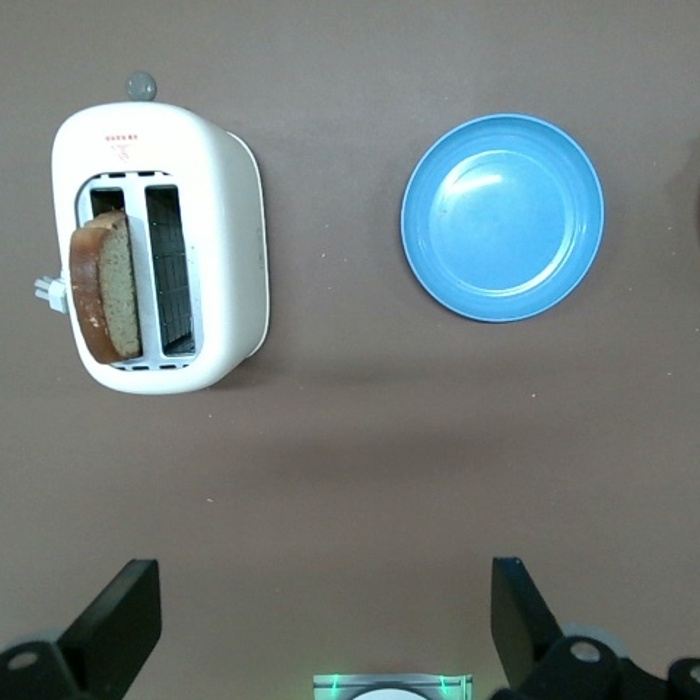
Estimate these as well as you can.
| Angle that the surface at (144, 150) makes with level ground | 6° |
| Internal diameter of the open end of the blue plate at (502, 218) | 7.2 in |
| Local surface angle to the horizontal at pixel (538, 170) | 3° |
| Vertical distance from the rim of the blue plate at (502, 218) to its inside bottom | 0.5 in |
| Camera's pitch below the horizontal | 78° |
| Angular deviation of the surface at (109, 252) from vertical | 2° |
